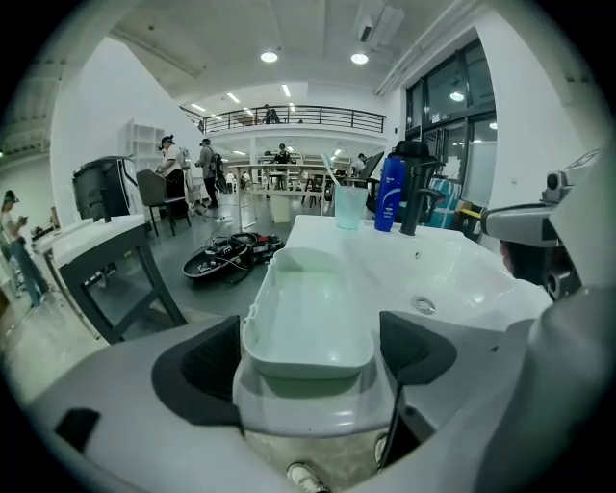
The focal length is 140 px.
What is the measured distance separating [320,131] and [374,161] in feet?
14.234

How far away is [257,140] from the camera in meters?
4.491

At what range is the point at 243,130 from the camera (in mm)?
4109

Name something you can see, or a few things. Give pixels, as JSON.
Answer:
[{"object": "tray", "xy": [309, 317]}]

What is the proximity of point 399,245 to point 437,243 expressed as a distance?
136 mm

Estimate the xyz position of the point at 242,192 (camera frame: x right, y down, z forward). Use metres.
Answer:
(-0.843, -0.690, 1.694)

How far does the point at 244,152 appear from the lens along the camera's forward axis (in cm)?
505.1

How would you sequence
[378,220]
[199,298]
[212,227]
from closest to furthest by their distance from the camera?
[378,220], [199,298], [212,227]

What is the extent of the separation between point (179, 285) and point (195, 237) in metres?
0.870

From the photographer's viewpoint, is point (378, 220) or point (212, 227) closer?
point (378, 220)

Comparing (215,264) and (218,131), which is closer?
(215,264)

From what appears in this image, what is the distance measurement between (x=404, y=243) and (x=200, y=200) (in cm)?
448.5

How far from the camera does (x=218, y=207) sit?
2840 mm

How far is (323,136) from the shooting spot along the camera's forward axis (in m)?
4.369

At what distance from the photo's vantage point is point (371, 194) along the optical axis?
132.4 cm

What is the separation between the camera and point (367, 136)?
4.335 meters

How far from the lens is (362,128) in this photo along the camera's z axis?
4.323 m

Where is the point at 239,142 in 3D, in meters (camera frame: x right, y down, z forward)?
(-2.607, -3.898, 4.504)
